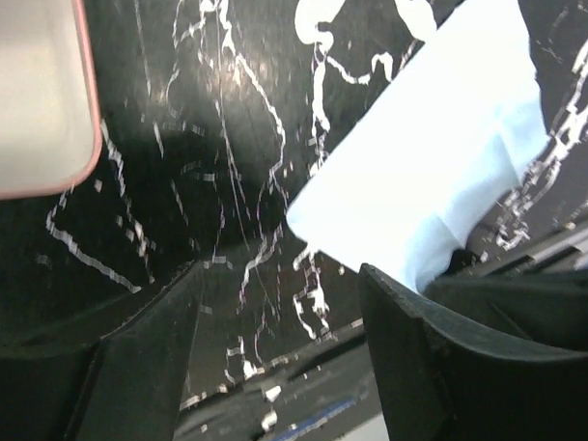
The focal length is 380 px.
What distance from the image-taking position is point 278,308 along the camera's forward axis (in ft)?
0.65

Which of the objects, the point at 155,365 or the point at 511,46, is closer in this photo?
the point at 155,365

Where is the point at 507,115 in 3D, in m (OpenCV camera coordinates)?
(0.115, -0.057, 0.206)

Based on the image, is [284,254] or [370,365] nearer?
[284,254]

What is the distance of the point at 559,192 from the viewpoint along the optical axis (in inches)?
11.35

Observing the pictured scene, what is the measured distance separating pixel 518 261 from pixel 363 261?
7.68 inches

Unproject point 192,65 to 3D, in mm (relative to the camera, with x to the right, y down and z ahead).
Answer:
(-31, -48, 116)

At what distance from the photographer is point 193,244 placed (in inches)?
5.94

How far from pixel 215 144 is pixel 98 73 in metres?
0.04

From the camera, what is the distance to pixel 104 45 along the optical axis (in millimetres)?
102

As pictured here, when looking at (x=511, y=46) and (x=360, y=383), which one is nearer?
(x=511, y=46)

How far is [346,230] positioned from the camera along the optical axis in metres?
0.19

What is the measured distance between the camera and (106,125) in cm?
11.3

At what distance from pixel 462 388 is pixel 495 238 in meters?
0.24

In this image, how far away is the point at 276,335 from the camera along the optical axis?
209mm

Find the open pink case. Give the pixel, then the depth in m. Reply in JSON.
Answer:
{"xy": [31, 87], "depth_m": 0.097}

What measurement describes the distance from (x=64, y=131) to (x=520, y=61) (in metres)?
0.20

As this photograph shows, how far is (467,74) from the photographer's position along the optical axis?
176mm

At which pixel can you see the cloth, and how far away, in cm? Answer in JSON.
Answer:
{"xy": [436, 154], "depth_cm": 19.5}
